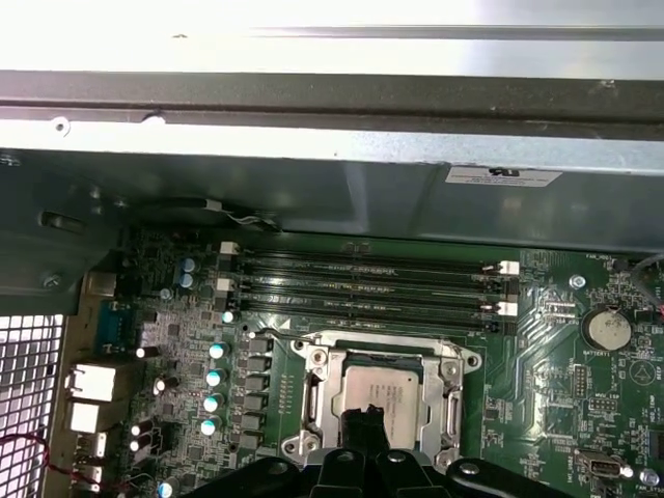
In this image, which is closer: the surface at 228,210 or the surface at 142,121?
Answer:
The surface at 142,121, by the look of it.
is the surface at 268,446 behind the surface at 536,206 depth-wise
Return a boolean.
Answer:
True
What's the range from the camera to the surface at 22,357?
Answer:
That's 185 millimeters.
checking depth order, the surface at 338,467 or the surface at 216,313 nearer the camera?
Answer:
The surface at 338,467 is nearer the lens.
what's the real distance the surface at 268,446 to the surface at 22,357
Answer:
About 127 millimeters, straight-line.
